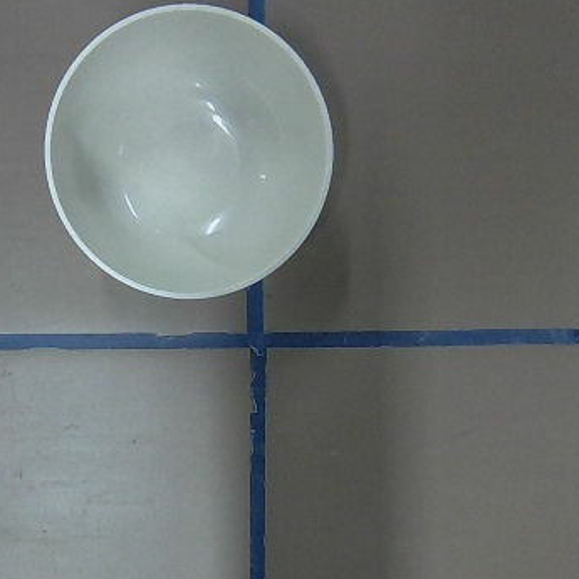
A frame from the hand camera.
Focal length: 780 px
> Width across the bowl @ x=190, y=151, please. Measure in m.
approx. 0.150 metres
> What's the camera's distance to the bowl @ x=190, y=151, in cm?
approx. 47.6 centimetres
